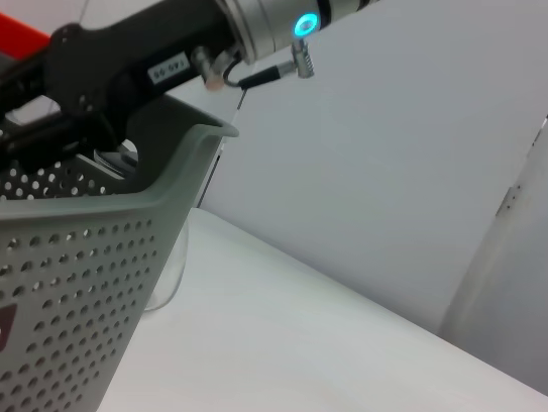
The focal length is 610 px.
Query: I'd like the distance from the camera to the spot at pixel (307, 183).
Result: 92.4 cm
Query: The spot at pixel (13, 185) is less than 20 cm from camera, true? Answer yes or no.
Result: No
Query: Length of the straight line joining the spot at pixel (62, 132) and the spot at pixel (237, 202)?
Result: 63.1 cm
